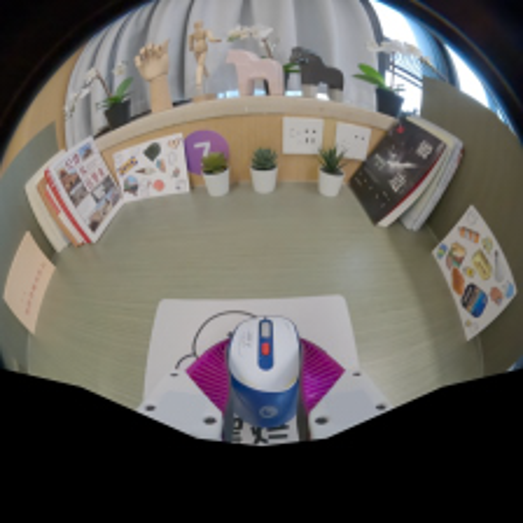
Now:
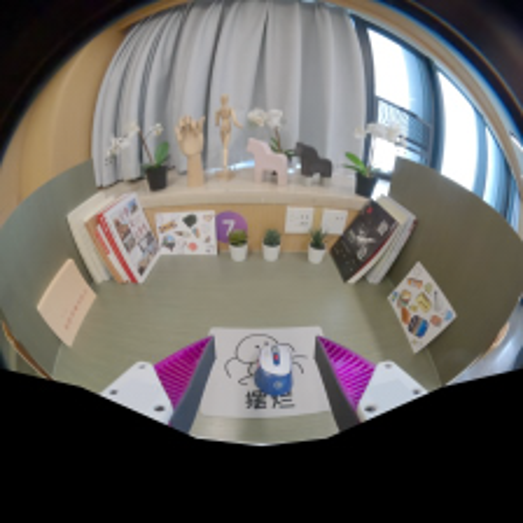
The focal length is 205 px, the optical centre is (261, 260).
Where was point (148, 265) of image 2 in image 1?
[104, 217]
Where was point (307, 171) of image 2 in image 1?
[309, 81]
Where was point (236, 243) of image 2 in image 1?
[212, 171]
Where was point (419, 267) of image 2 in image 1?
[473, 213]
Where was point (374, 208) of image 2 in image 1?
[407, 127]
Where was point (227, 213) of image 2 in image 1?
[199, 134]
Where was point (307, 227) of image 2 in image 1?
[314, 146]
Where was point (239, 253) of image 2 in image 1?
[218, 185]
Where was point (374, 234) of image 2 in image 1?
[413, 158]
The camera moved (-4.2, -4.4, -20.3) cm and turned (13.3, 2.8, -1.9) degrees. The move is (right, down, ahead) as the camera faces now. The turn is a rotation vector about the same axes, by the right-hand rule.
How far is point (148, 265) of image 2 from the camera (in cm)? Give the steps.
Same point in image 1: (104, 217)
Lens distortion: too large to triangulate
Estimated depth ≈ 58.6 cm
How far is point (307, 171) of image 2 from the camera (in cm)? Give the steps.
Same point in image 1: (309, 81)
Lens distortion: too large to triangulate
Estimated depth ≈ 62.9 cm
